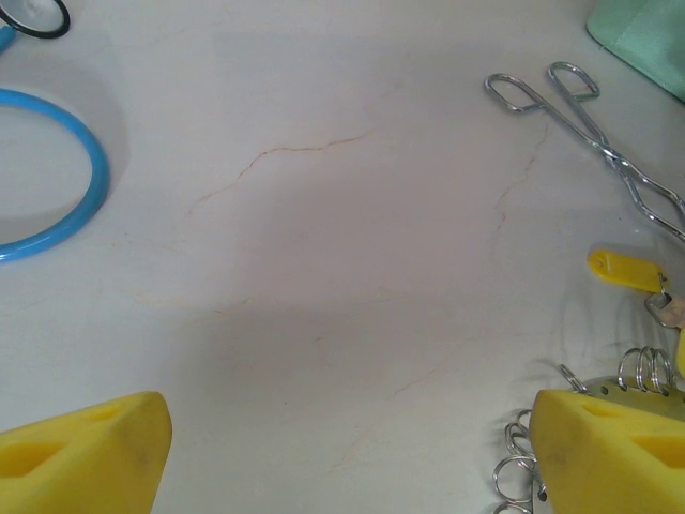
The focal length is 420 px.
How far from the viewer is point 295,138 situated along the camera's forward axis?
0.281 metres

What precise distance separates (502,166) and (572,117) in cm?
9.5

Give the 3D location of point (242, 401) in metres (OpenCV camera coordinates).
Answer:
(-0.046, 0.065, 0.190)

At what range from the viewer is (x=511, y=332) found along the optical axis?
22.6 centimetres

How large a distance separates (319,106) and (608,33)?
0.963 ft

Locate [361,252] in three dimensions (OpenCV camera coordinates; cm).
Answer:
(1.0, -0.2, 24.0)

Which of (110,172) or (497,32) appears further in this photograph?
(497,32)

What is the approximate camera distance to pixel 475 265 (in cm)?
24.6

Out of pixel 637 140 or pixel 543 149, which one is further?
pixel 637 140

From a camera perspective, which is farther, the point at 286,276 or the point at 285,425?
the point at 286,276

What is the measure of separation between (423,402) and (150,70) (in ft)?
0.936

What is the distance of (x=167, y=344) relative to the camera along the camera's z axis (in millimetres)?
199

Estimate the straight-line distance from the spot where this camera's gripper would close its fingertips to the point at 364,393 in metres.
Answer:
0.110

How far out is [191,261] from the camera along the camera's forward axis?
0.223 meters

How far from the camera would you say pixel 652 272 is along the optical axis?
0.255 m

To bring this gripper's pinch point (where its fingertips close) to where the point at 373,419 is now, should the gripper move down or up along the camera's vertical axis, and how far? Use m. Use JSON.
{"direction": "down", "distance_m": 0.040}

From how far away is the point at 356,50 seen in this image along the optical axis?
0.342 metres

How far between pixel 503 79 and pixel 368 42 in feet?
0.381

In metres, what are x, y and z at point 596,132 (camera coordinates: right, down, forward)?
(0.196, -0.096, 0.323)

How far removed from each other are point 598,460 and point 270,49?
0.339 meters

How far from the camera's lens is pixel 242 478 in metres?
0.174

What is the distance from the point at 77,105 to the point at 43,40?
7.7 centimetres

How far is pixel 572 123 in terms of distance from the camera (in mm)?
323

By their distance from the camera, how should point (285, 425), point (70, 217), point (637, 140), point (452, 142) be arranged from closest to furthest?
point (285, 425)
point (70, 217)
point (452, 142)
point (637, 140)

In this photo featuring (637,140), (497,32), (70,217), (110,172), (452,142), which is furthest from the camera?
(497,32)

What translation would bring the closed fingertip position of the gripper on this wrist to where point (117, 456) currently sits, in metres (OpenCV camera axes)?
(-0.042, 0.001, -0.019)

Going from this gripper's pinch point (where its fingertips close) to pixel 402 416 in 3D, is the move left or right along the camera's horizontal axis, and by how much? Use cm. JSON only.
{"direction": "right", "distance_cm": 2.6}
